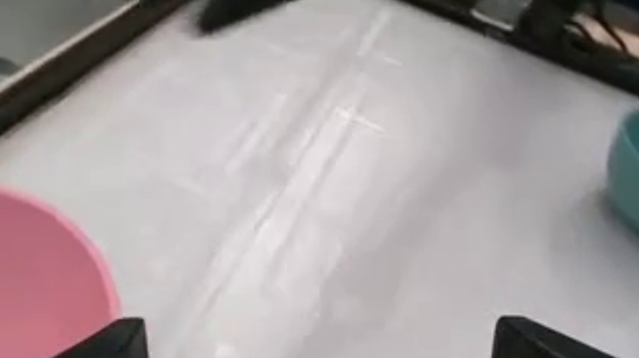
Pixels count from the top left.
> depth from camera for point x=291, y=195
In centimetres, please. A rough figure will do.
I'd say 53 centimetres.
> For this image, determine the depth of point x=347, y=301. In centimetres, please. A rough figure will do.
I'd estimate 46 centimetres.
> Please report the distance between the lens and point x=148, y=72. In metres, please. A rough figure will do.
Somewhere near 0.60 metres.
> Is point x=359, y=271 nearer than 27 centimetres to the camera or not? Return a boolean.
False
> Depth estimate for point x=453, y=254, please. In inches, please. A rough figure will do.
Roughly 21 inches from the viewpoint.
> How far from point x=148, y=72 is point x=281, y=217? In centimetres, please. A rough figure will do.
I'd say 20 centimetres.
